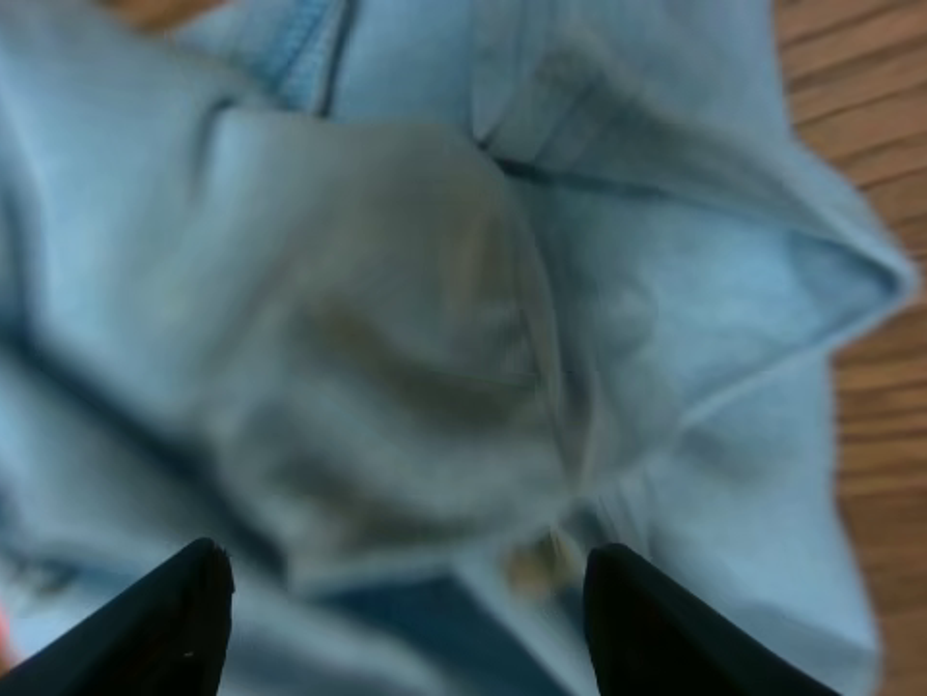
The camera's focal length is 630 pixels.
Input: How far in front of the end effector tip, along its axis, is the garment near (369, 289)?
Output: 3.0in.
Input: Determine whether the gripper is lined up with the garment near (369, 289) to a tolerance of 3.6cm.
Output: Yes.
